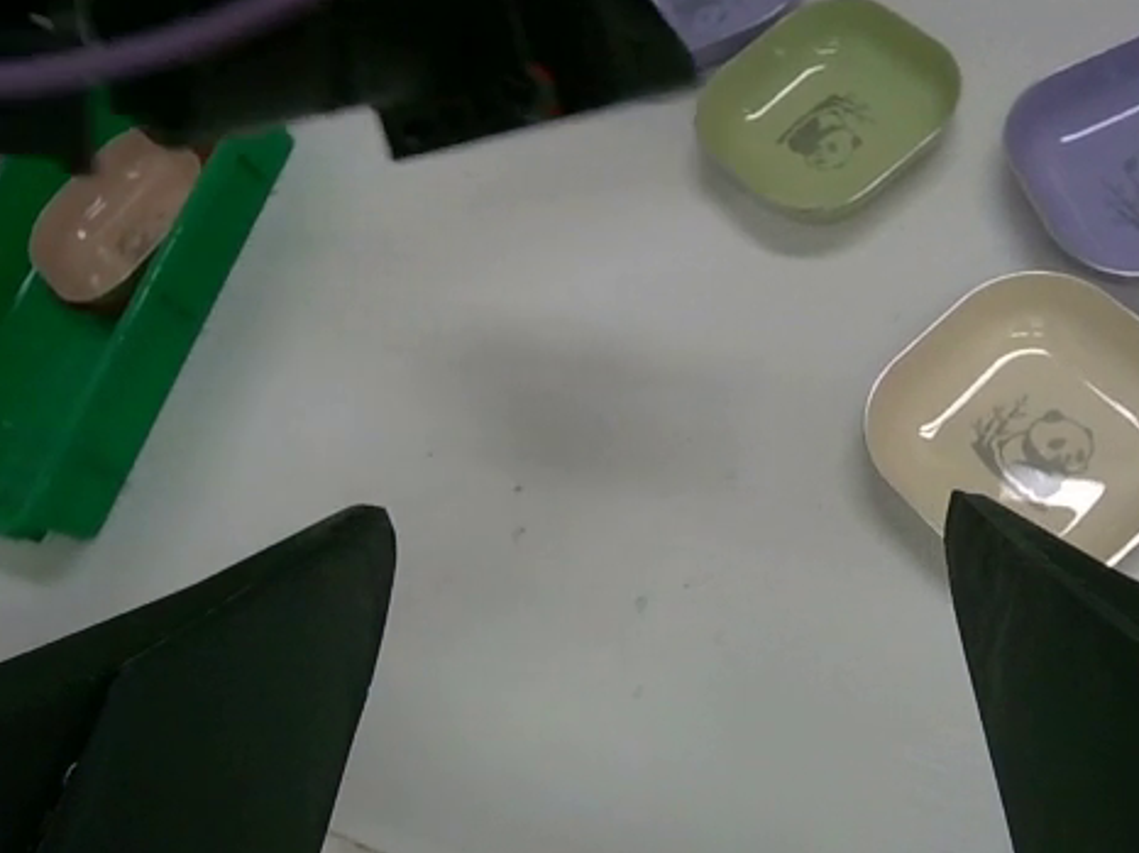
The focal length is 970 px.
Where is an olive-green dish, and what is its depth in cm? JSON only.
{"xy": [812, 118], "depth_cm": 60.8}
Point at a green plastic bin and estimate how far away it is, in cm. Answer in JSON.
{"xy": [42, 394], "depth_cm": 73.1}
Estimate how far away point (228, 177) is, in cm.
70.5
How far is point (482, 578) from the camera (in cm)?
54.8
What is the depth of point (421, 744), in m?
0.517
